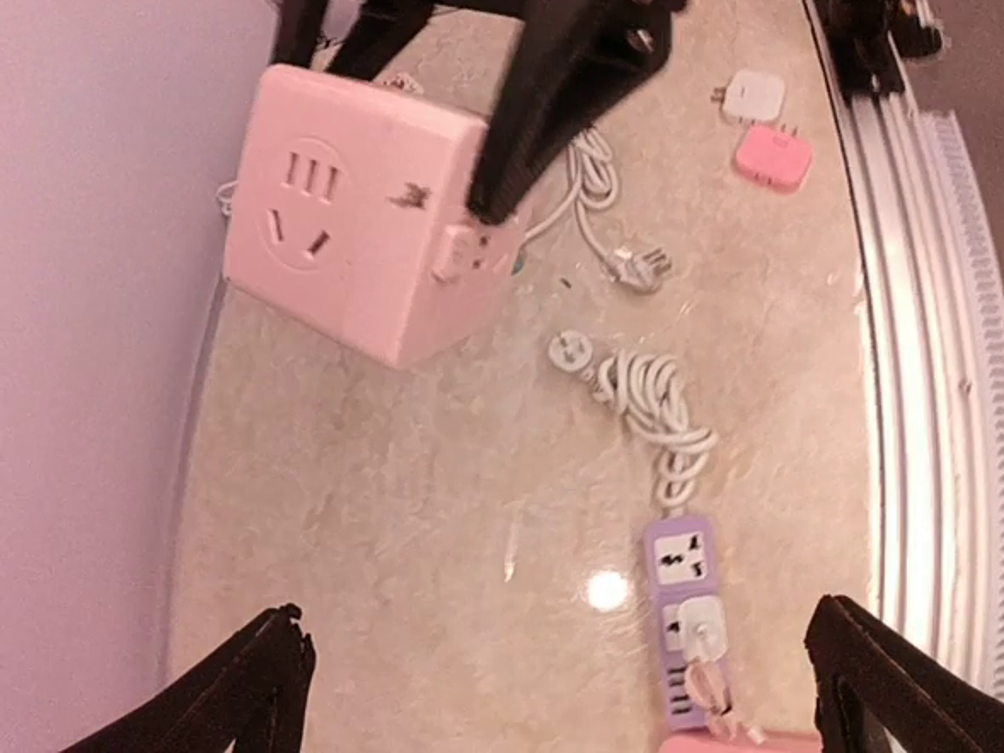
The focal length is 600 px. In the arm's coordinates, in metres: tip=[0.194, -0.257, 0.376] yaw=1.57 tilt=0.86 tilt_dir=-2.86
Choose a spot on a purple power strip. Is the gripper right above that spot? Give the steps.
Purple power strip: pixel (679, 549)
Going straight down, the gripper lands at: (703, 576)
Offset right in the picture ≈ -0.016 m
Offset up in the picture ≈ 0.021 m
Picture right, in the arm's axes = (cos(yaw), sin(yaw)) = (cos(1.57), sin(1.57)) = (0.001, 1.000)
Picture up, in the arm's axes = (-sin(yaw), cos(yaw)) = (-1.000, 0.001)
Move = offset right · picture right + offset up · picture up = -0.016 · (0.001, 1.000) + 0.021 · (-1.000, 0.001) = (-0.021, -0.016) m
Goal = tip + move = (0.194, -0.257) + (-0.021, -0.016) = (0.173, -0.273) m
Distance to move = √((-0.021)² + (-0.016)²) = 0.026 m
Lined up (within 0.02 m)? 0.026 ≥ 0.02, so no
